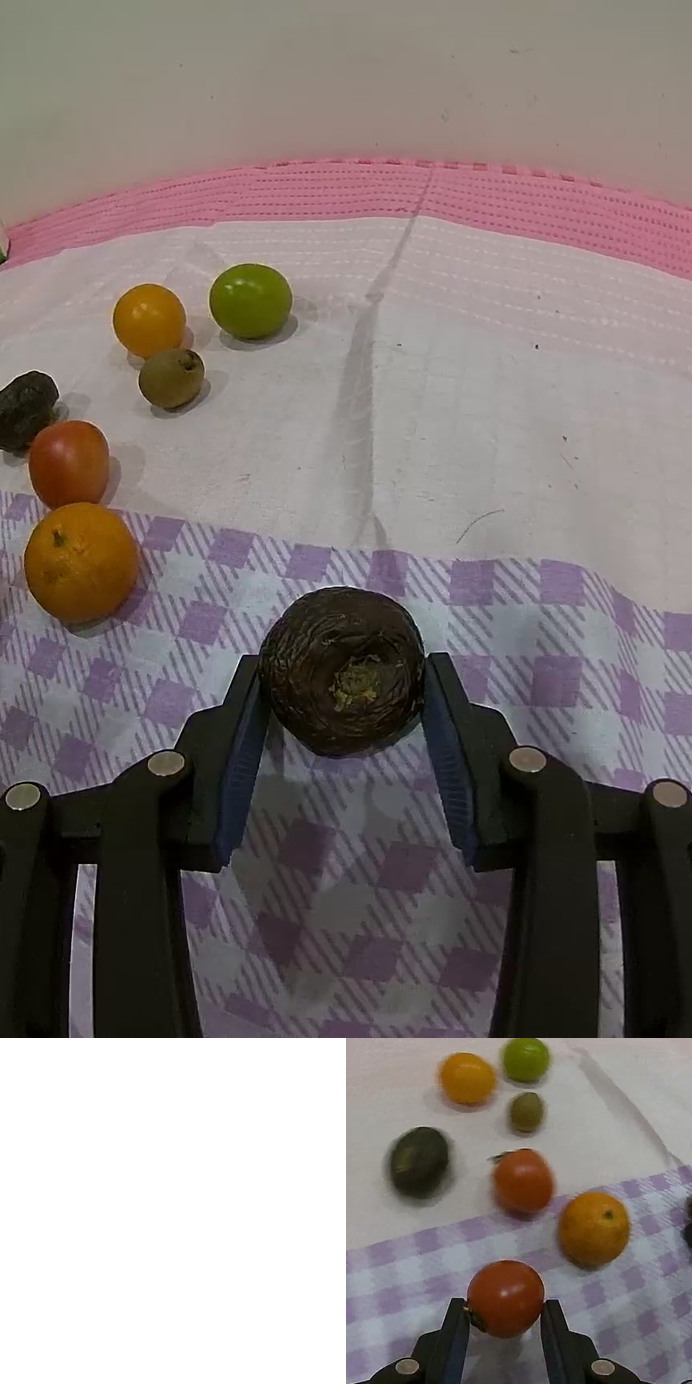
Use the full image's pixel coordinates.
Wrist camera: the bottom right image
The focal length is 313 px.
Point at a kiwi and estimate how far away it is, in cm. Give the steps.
Position in the image: (526, 1111)
Edges: (507, 1113), (545, 1113)
Span in pixels = 545 - 507 = 38 px
Real span ≈ 2.3 cm
Depth = focal length * real span / span in pixels = 313 * 2.3 / 38 = 18.9 cm
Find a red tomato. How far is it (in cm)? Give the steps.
Position in the image: (506, 1299)
Edges: (505, 1260), (505, 1338)
Span in pixels = 1338 - 1260 = 78 px
Real span ≈ 3.0 cm
Depth = focal length * real span / span in pixels = 313 * 3.0 / 78 = 12.0 cm
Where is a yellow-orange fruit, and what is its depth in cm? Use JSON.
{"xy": [467, 1079], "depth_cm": 17.7}
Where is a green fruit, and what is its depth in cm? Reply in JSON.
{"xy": [524, 1058], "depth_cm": 19.0}
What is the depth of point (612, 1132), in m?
0.201
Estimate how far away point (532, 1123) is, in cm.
18.1
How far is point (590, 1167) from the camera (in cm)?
18.7
